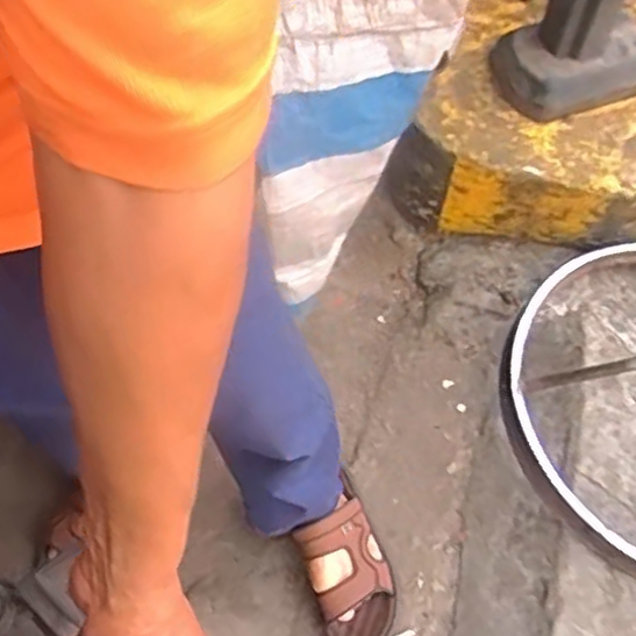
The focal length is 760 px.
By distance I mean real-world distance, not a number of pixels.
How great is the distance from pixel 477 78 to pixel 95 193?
3.171 feet

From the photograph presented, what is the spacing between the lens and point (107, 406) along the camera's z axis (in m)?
0.298

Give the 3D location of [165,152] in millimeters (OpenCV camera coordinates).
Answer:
(-48, -52, 236)

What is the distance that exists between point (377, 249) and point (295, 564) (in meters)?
0.517

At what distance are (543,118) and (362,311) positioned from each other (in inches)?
14.99

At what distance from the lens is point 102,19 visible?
0.199 metres

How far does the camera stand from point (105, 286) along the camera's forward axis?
0.267 meters

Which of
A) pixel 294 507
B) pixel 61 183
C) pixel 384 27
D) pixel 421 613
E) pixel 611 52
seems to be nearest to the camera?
pixel 61 183

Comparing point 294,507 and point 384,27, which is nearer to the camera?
point 384,27

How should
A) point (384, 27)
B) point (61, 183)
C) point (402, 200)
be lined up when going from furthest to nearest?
point (402, 200) → point (384, 27) → point (61, 183)

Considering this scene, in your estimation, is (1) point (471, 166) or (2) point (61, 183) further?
(1) point (471, 166)

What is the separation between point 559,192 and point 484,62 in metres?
0.239

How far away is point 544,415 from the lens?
103.9 centimetres

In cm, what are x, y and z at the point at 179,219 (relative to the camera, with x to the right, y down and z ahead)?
(-4.6, -3.3, 25.2)

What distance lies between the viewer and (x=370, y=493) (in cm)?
103.6

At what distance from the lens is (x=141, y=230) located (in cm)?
25.6

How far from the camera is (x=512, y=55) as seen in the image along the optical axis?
1102mm

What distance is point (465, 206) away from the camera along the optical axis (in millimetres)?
1132

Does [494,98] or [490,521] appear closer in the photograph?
[490,521]

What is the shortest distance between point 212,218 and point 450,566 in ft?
2.740

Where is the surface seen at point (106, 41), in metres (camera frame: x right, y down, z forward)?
(-0.057, -0.075, 0.204)

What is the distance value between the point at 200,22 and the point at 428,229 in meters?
1.018

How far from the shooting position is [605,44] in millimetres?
1054
